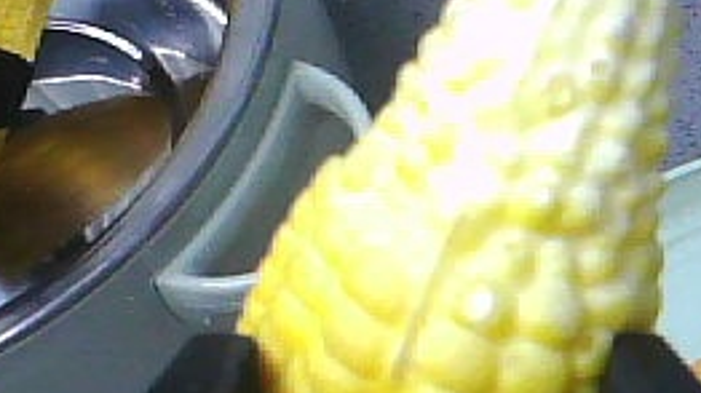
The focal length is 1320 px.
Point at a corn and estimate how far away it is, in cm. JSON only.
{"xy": [453, 276], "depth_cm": 11.4}
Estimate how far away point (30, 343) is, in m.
0.316
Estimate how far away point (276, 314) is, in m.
0.123
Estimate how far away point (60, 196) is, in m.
0.446
